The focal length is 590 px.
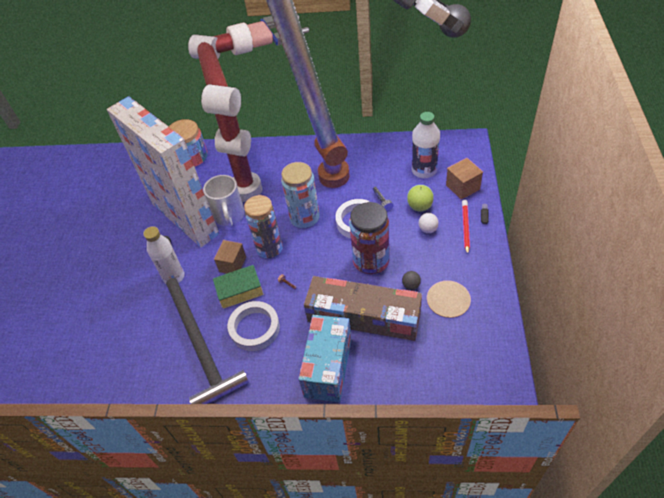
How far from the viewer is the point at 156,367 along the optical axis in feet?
3.793

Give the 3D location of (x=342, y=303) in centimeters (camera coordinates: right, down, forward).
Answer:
(2.0, 10.4, 113.1)

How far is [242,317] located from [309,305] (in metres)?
0.159

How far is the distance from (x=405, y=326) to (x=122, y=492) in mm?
710

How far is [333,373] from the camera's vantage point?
1031 mm

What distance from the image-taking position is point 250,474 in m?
1.119

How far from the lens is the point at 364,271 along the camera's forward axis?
1.240 metres

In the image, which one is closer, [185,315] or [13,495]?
[185,315]

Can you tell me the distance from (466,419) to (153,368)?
619 mm

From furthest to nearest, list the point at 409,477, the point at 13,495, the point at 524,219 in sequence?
the point at 524,219
the point at 13,495
the point at 409,477

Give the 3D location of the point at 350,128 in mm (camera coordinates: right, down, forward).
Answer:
(85, -551, 2688)

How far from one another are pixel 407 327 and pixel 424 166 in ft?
1.447

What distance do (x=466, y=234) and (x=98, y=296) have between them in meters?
0.810

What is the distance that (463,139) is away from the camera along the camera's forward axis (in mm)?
1477

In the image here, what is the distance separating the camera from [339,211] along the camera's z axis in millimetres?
1334

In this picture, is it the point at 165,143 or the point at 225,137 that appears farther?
the point at 225,137

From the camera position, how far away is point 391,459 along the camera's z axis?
1.021 m

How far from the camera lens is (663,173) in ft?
2.729

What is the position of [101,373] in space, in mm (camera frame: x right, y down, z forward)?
(-453, 244, 1159)

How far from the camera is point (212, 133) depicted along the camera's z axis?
9.017 feet

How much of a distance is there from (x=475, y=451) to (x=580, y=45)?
78.1 cm

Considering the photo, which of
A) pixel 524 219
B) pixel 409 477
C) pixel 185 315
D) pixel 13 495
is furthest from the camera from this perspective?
pixel 524 219

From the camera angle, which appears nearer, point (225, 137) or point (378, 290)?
point (378, 290)
